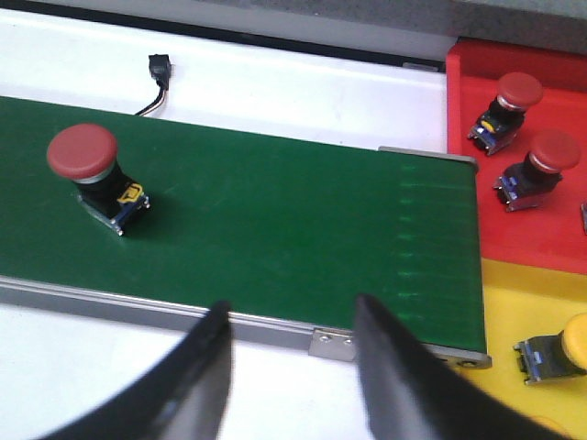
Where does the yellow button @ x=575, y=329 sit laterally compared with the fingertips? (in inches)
7 in to the right

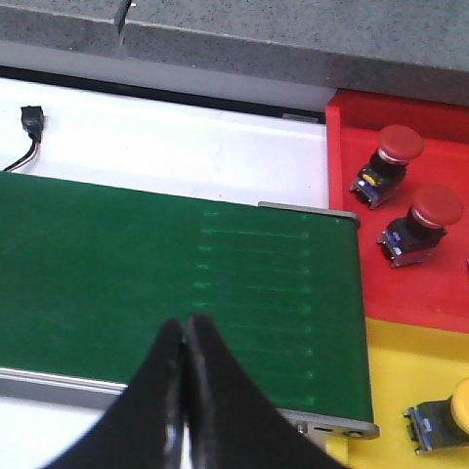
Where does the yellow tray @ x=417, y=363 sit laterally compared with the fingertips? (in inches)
7 in to the right

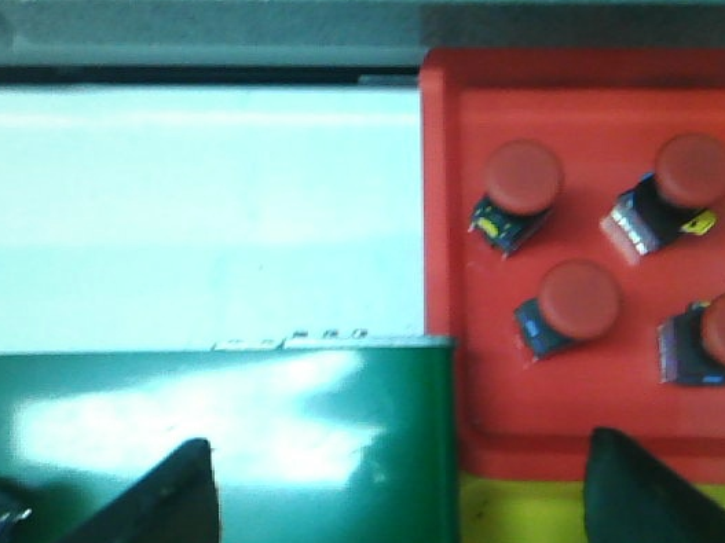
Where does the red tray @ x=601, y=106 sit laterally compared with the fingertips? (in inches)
5 in to the right

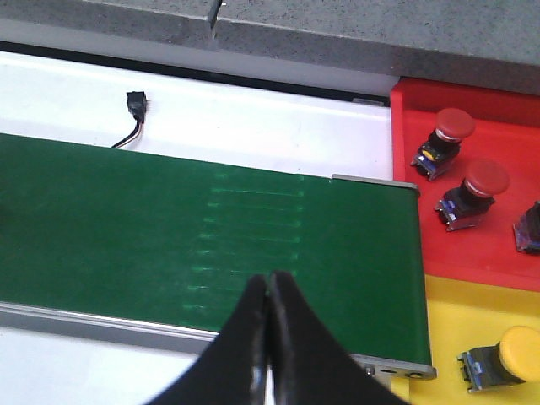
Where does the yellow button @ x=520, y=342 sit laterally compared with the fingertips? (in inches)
7 in to the right

